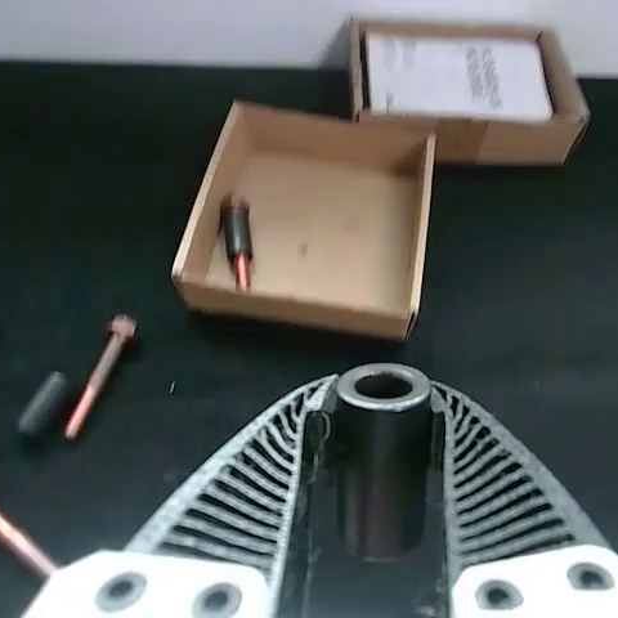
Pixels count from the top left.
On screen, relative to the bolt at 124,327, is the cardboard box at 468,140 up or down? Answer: up
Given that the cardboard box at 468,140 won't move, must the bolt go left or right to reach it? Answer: right
